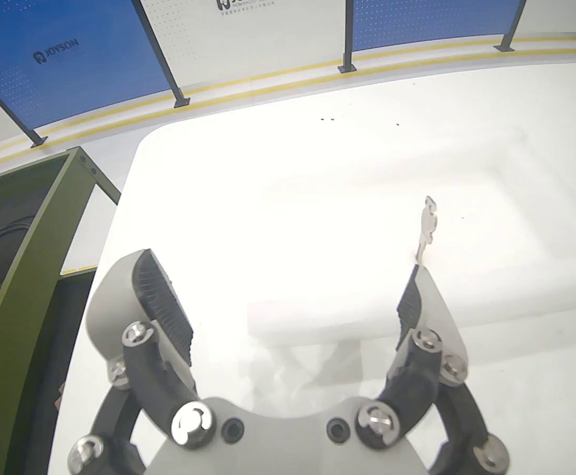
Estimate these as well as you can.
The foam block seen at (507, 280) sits 5.9 inches from the camera.
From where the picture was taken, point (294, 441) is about 2.1 inches away.
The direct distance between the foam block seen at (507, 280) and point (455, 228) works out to 2.8 inches.
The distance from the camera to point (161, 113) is 92.0 inches.
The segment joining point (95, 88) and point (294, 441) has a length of 123.7 inches.
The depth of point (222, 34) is 81.8 inches.
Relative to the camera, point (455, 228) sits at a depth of 8.3 inches.
